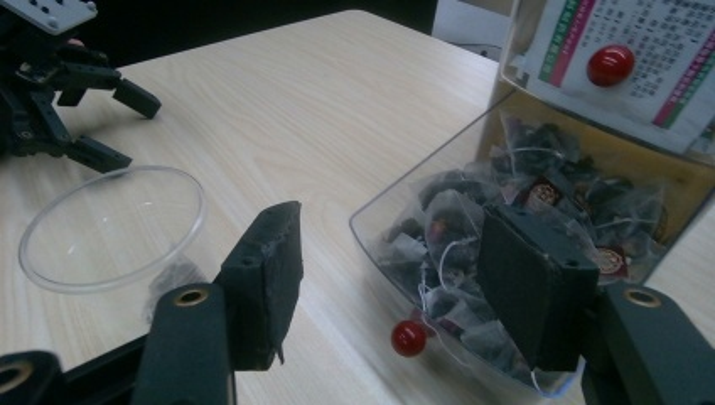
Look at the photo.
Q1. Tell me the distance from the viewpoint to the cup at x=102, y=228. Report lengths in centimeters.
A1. ~17.8 centimeters

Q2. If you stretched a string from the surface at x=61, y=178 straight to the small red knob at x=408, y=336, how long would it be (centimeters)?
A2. ~32.0 centimeters

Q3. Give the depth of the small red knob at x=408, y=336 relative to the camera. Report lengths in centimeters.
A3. ~17.5 centimeters

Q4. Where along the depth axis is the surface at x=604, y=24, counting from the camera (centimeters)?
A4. ~16.0 centimeters

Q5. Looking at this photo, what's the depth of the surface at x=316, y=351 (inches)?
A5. ~8.1 inches

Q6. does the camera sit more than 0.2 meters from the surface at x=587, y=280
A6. no

